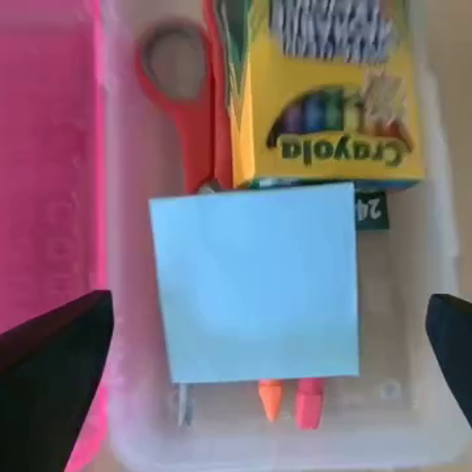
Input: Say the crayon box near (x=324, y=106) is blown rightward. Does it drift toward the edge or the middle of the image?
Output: the edge
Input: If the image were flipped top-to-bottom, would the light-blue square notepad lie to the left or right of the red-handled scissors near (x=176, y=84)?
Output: right
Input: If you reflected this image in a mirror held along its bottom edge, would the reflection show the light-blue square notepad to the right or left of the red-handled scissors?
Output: right
